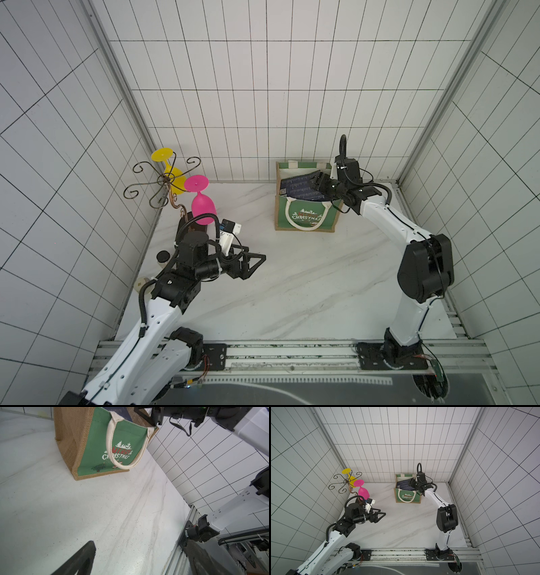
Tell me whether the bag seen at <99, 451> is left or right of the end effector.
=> left
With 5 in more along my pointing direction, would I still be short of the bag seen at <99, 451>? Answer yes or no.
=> yes
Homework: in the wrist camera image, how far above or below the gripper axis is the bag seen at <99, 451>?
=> up: 2.5 in
